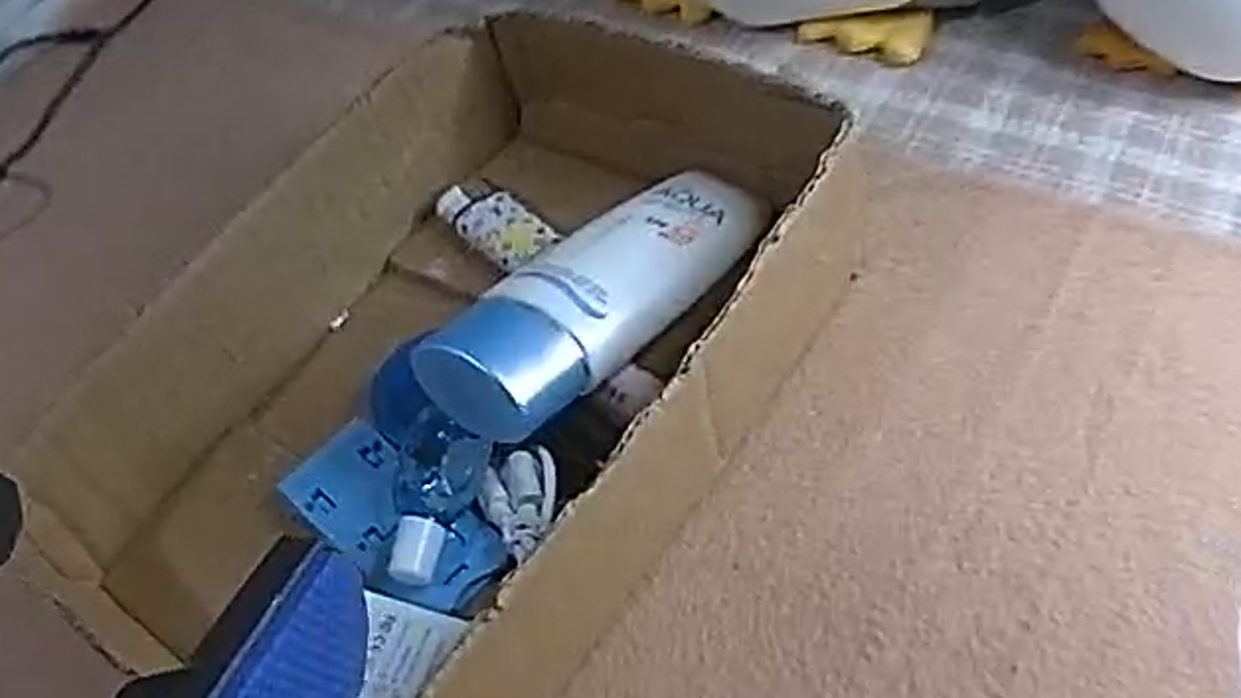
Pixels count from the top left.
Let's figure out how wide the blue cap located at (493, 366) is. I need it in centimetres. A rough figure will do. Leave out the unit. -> 4
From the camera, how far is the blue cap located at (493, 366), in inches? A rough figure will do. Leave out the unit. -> 13
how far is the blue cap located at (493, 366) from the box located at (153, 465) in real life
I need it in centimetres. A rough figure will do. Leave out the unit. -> 14
